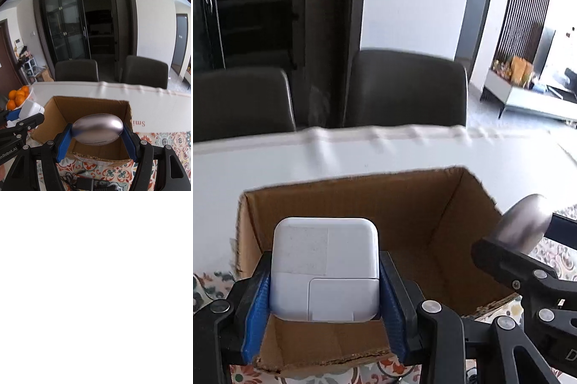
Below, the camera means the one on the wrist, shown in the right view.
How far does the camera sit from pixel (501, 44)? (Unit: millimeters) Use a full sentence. The distance from the camera to pixel (501, 44) is 2267 millimeters.
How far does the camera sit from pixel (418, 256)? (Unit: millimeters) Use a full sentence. The distance from the camera to pixel (418, 256) is 359 millimeters.
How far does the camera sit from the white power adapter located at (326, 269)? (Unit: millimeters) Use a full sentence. The distance from the camera to the white power adapter located at (326, 269) is 94 millimeters.
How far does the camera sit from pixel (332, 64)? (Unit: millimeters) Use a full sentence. The distance from the camera to pixel (332, 64) is 1433 millimeters.
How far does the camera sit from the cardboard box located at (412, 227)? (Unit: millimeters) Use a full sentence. The distance from the camera to the cardboard box located at (412, 227) is 330 millimeters.
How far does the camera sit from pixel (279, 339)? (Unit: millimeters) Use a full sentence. The distance from the camera to pixel (279, 339) is 244 millimeters.
